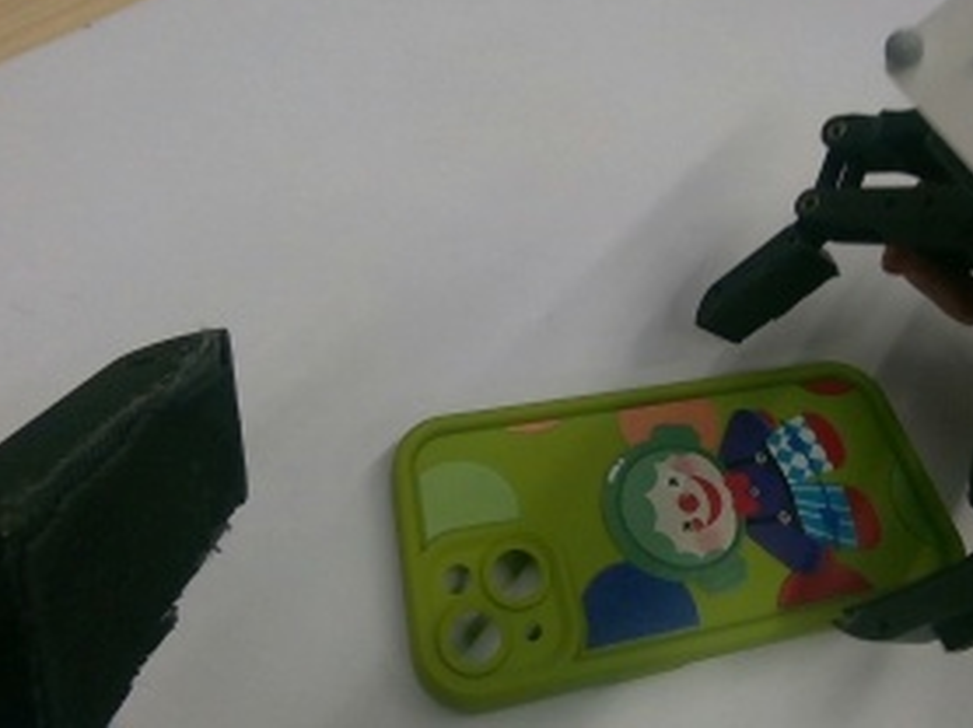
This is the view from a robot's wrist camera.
<question>Do you know how wide the green case at (656, 526) is? Reply in plain English.</question>
<answer>For the green case at (656, 526), the width is 73 millimetres.</answer>
<question>Compute the real length of the green case at (656, 526). Reply in plain English.</question>
<answer>The maximum extent of the green case at (656, 526) is roughly 151 millimetres.</answer>
